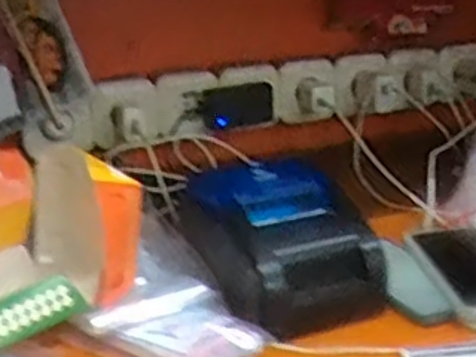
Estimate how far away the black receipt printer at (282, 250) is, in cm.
73.6
